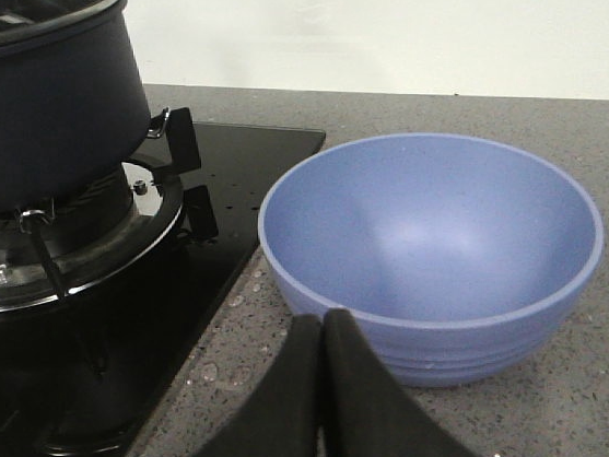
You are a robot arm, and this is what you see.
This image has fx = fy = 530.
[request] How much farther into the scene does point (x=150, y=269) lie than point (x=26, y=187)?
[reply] 5.0 centimetres
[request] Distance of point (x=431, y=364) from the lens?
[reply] 19.3 centimetres
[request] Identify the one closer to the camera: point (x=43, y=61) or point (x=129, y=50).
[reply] point (x=43, y=61)
